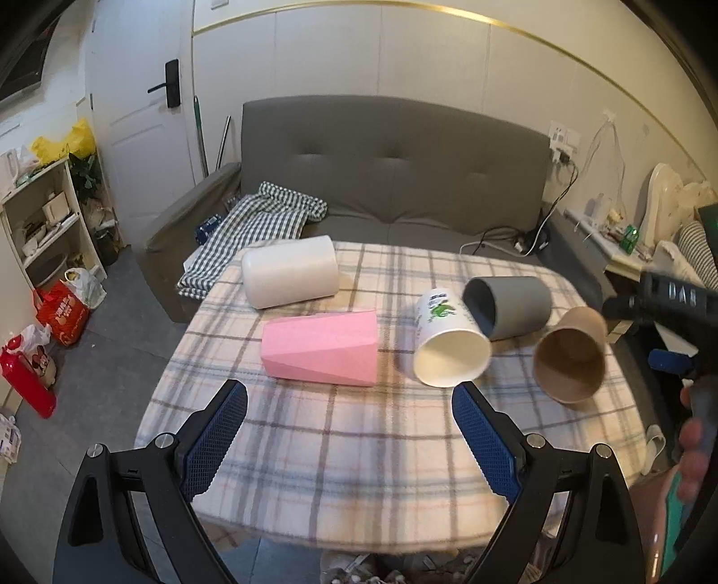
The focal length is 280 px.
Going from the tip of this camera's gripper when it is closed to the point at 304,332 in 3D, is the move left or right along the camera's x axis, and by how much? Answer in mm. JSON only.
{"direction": "left", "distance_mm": 36}

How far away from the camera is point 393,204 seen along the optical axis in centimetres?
92.0

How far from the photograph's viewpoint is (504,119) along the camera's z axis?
741 mm

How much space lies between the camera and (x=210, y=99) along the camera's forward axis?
81.6 cm

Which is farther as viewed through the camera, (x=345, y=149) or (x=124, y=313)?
(x=124, y=313)

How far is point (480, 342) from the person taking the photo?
0.21 meters

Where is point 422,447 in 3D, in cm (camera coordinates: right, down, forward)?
(6.1, 11.7, 20.4)

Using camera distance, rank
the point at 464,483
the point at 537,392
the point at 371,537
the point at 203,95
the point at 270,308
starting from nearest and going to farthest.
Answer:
the point at 371,537
the point at 464,483
the point at 537,392
the point at 270,308
the point at 203,95

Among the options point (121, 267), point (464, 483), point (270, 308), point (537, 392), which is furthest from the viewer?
point (121, 267)

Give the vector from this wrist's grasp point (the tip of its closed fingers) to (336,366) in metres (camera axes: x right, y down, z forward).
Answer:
(-0.010, 0.012, 0.084)

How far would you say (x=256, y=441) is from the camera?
0.20 m

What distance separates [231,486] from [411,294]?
294 millimetres

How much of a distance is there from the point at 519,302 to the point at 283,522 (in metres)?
0.30

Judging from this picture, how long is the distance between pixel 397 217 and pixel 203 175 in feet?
2.75

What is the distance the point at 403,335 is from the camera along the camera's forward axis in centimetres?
29.6

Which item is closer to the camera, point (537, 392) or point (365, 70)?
point (537, 392)

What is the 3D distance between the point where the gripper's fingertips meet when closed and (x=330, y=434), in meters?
0.11

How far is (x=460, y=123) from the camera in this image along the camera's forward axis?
0.72m

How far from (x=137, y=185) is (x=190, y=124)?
56.6cm

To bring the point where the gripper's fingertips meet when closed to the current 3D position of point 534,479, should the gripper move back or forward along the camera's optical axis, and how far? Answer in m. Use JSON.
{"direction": "back", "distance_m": 0.079}

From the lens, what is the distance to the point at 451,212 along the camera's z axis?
89.9 centimetres

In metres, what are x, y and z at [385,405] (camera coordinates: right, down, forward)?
(0.032, 0.087, 0.234)

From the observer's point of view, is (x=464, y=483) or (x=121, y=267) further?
(x=121, y=267)

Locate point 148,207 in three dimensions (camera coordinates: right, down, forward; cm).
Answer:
(-117.8, -58.9, 123.1)

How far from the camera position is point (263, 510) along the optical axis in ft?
0.52

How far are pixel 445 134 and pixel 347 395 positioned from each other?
2.951ft

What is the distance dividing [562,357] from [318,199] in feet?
2.96
